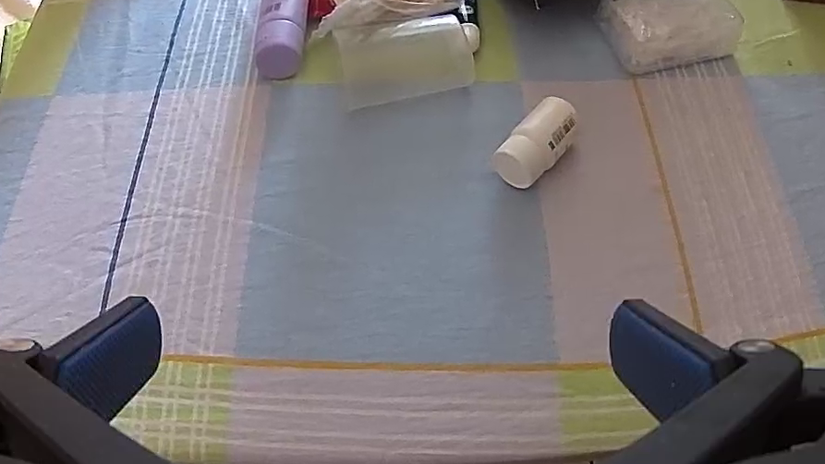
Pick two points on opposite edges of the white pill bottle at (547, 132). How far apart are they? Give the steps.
Real size ≈ 5.2 cm
Edges: (502, 177), (573, 107)
Size in pixels = √((573 − 502)² + (177 − 107)²) = 100 px
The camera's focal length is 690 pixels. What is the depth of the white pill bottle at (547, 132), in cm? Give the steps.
Depth = focal length × real size / size in pixels = 690 × 5.2 / 100 = 35.9 cm
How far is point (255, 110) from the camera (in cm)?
38.8
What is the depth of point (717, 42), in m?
0.388
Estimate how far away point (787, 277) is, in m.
0.303
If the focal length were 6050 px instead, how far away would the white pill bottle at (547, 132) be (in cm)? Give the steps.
Depth = focal length × real size / size in pixels = 6050 × 5.2 / 100 = 314.6 cm
